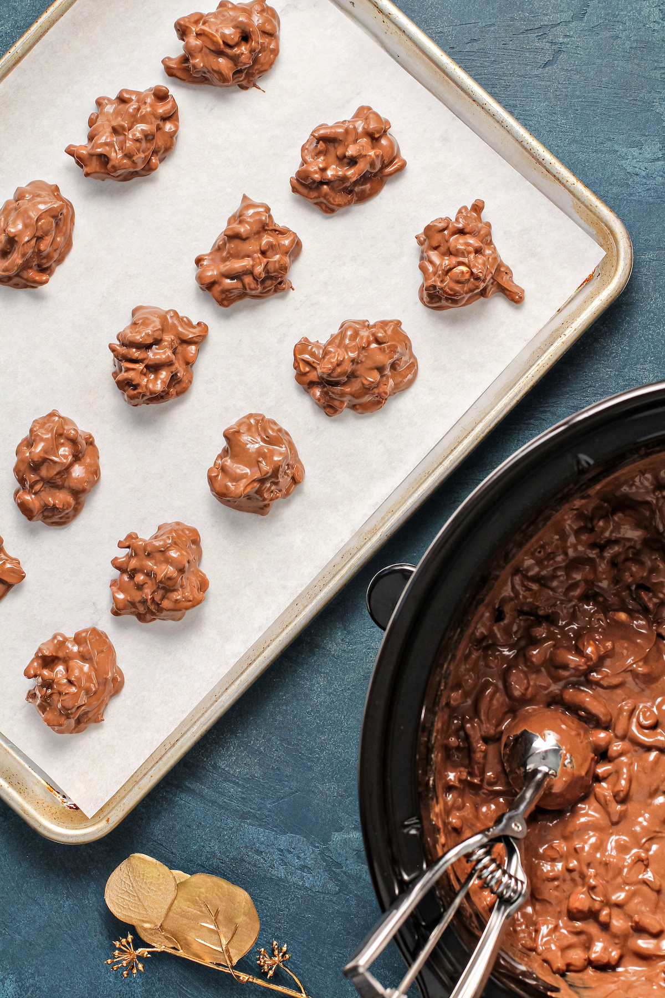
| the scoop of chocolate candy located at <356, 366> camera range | 45.8cm |
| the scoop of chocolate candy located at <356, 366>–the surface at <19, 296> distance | 18.5cm |
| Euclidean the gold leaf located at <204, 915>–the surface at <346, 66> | 43.8cm |
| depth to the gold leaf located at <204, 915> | 46.3cm |
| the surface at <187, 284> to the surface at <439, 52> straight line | 17.1cm |
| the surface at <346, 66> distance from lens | 46.7cm |
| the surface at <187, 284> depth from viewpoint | 48.2cm |
